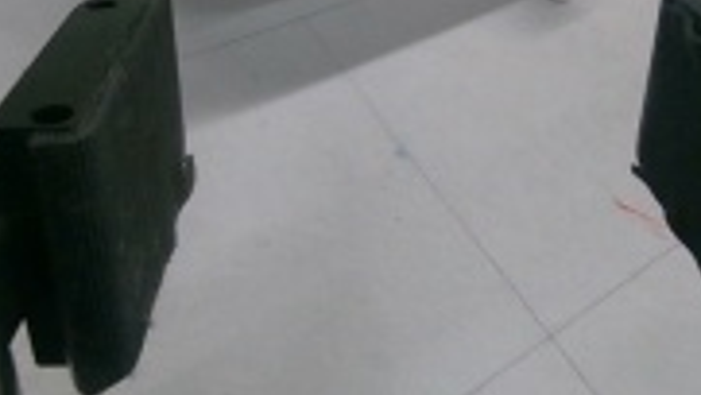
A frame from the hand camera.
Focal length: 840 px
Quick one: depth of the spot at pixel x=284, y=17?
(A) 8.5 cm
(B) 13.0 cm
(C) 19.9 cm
C
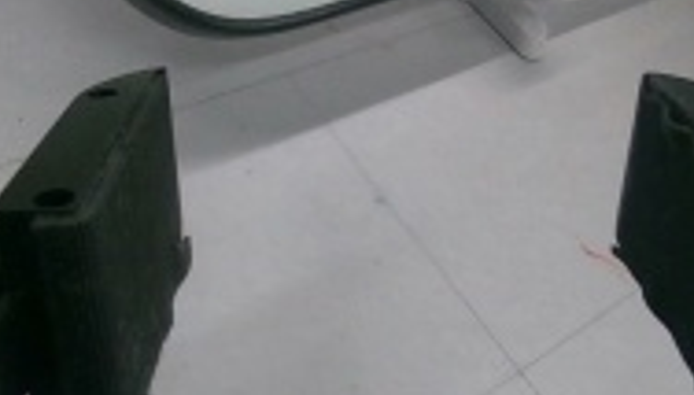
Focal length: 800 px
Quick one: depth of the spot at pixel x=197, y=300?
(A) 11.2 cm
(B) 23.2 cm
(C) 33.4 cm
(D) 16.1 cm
D
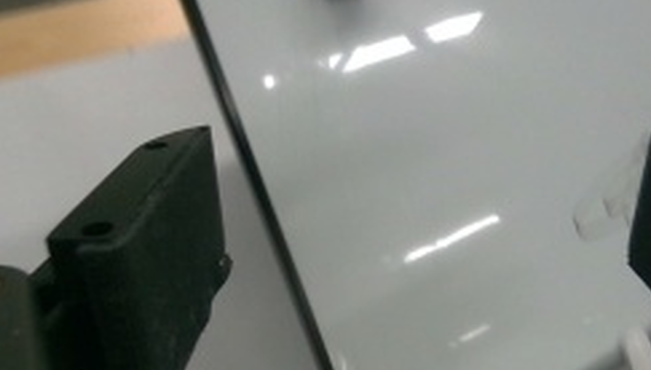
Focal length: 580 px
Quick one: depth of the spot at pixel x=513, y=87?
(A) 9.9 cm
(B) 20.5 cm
B
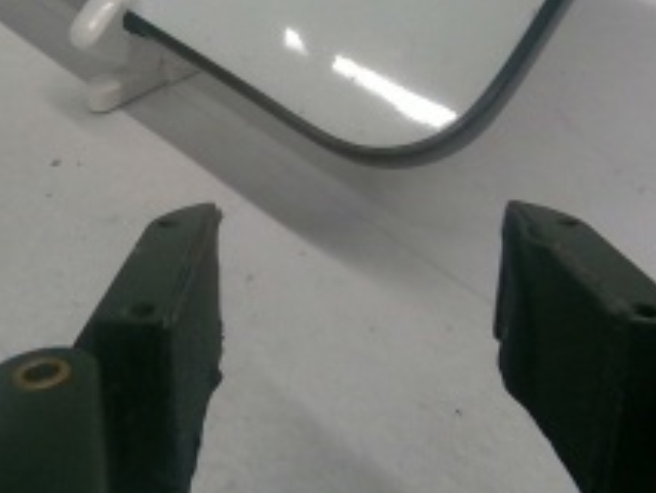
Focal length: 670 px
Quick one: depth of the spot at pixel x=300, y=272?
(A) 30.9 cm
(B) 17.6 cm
B
